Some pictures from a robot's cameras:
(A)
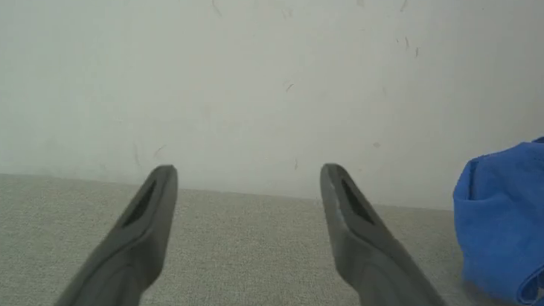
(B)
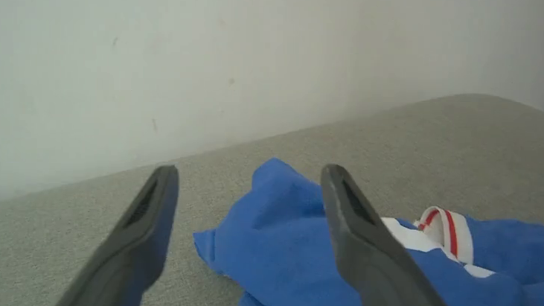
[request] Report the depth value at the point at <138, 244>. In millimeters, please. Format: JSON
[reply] {"value_mm": 79}
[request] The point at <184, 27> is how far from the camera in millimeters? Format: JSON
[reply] {"value_mm": 489}
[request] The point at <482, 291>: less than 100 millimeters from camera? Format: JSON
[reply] {"value": false}
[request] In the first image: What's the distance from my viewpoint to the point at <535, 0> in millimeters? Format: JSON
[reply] {"value_mm": 516}
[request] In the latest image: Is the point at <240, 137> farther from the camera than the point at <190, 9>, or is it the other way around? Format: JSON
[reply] {"value": "point at <240, 137>"}
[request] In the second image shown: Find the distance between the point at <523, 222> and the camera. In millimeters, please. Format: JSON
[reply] {"value_mm": 291}
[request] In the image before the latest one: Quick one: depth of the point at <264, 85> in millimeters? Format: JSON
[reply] {"value_mm": 562}
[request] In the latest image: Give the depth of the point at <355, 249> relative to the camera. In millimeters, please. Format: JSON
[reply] {"value_mm": 81}
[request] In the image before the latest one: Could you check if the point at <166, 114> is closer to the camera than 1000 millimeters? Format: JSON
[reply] {"value": true}
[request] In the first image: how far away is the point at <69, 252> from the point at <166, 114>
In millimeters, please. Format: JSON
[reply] {"value_mm": 286}
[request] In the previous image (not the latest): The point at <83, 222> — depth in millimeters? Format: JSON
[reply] {"value_mm": 385}
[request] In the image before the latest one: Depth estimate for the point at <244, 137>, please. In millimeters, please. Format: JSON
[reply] {"value_mm": 597}
